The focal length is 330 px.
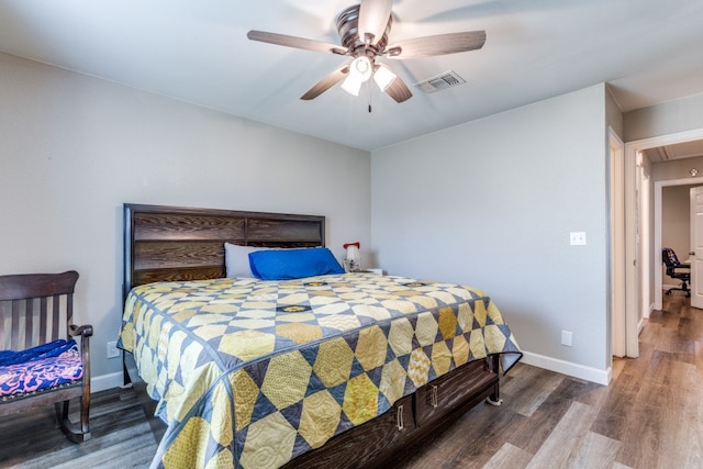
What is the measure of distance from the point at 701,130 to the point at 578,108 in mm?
1055

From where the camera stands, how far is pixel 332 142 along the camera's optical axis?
4.10m

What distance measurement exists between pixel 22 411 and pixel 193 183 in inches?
74.9

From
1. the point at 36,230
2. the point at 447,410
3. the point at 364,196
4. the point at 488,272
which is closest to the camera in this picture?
the point at 447,410

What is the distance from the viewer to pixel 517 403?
2.28 meters

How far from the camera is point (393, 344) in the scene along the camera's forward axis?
1569mm

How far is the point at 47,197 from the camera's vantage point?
7.48ft

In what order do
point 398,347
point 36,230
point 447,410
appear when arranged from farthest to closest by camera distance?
point 36,230
point 447,410
point 398,347

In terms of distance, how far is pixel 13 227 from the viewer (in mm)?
2156

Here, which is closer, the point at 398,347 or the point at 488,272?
the point at 398,347

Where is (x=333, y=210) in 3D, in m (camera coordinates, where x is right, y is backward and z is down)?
(-0.23, -4.10, -0.30)

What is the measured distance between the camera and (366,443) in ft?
4.71

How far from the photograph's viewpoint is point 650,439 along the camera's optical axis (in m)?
1.85

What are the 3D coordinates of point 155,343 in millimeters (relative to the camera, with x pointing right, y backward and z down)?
(-977, -1621, 542)

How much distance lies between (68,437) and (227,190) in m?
2.11

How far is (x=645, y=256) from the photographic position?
13.7 ft

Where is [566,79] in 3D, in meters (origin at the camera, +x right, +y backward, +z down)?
(1.68, -2.54, -1.21)

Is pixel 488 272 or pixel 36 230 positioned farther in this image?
pixel 488 272

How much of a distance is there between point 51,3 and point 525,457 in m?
3.47

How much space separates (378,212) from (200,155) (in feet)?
7.67

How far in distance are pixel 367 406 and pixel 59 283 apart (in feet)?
7.26

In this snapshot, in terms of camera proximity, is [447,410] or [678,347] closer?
[447,410]

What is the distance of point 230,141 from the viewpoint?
3189mm
